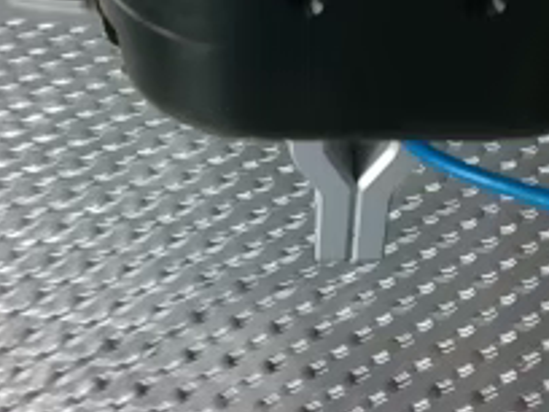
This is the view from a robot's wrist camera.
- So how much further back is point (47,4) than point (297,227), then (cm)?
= 7.9
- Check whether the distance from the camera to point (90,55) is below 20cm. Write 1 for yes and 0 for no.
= 0
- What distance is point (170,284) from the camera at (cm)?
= 41.9
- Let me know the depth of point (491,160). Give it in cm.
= 44.6
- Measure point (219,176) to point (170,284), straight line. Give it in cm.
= 6.7
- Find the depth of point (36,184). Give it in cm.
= 45.0
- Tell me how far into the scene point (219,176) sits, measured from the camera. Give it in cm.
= 44.8
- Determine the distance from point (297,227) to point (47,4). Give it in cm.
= 22.0
